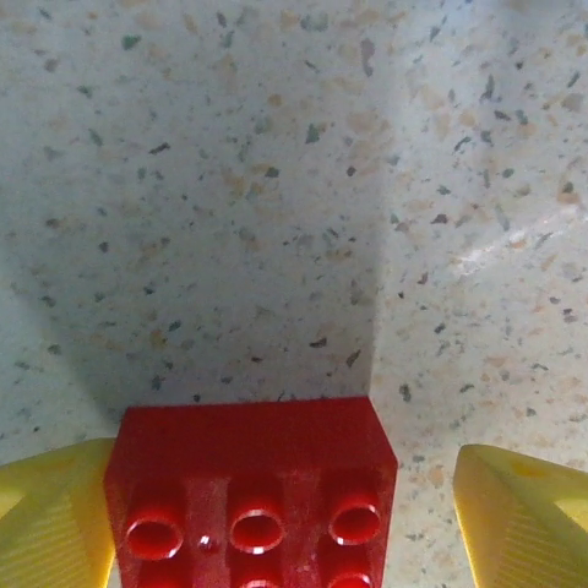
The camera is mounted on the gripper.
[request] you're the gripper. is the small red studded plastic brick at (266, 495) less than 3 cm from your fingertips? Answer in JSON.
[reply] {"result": true}
